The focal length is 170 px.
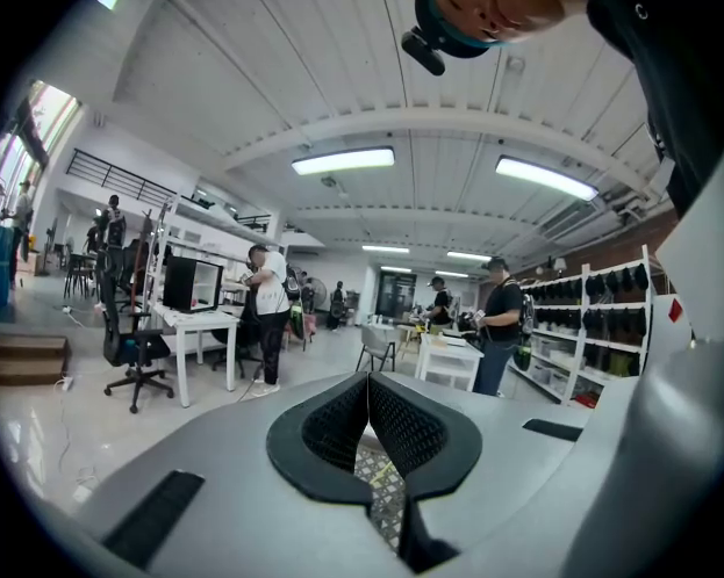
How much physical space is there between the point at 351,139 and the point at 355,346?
3.58 meters

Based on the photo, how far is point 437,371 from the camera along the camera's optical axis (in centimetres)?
157.1

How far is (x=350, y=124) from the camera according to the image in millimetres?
1251

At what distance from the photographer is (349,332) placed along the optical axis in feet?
15.85

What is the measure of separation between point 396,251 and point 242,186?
362.5 centimetres

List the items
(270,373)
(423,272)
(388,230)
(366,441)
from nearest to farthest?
1. (366,441)
2. (270,373)
3. (388,230)
4. (423,272)

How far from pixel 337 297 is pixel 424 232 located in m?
2.85

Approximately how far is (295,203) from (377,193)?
176.1 centimetres

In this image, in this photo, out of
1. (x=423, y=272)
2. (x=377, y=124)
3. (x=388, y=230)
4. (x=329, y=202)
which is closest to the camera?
(x=377, y=124)

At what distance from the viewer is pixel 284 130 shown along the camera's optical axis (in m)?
1.48

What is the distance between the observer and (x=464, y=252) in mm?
3681

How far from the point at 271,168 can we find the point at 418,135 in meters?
2.11

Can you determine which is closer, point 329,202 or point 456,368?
point 456,368

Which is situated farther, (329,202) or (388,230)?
(388,230)

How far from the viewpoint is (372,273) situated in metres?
4.98

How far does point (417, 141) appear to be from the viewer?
58.28 inches

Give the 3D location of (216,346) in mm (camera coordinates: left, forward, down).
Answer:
(1845, 1805, 740)

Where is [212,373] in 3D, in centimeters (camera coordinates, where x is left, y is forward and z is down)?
(165.4, 148.5, 94.0)

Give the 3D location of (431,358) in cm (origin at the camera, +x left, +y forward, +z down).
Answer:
(-78.0, 182.3, 77.8)

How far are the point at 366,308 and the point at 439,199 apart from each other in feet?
11.32

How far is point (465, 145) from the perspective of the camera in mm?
1366

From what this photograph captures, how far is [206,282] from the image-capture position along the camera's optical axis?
1.39 meters

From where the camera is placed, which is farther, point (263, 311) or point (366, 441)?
point (263, 311)
